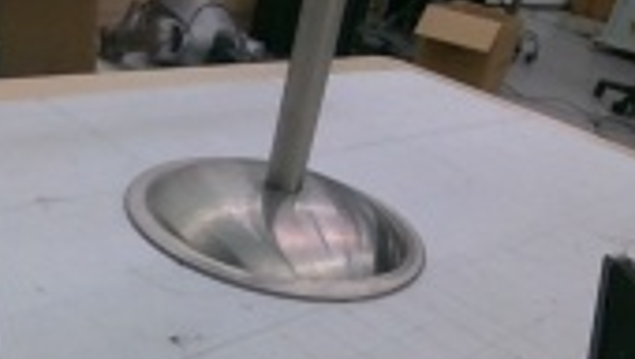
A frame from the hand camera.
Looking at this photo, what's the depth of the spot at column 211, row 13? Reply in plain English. The distance from the camera to the spot at column 211, row 13 comes out to 2.69m.
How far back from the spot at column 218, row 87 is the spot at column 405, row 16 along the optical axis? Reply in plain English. Taking the spot at column 218, row 87 as the reference, the spot at column 405, row 16 is farther away by 3.36m.
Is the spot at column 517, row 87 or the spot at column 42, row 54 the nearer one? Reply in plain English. Of the spot at column 517, row 87 and the spot at column 42, row 54, nearest the camera position is the spot at column 42, row 54.
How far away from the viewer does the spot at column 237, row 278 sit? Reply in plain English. The depth of the spot at column 237, row 278 is 0.34m.
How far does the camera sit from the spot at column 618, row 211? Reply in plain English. From the viewpoint of this photo, the spot at column 618, row 211 is 0.54m away.
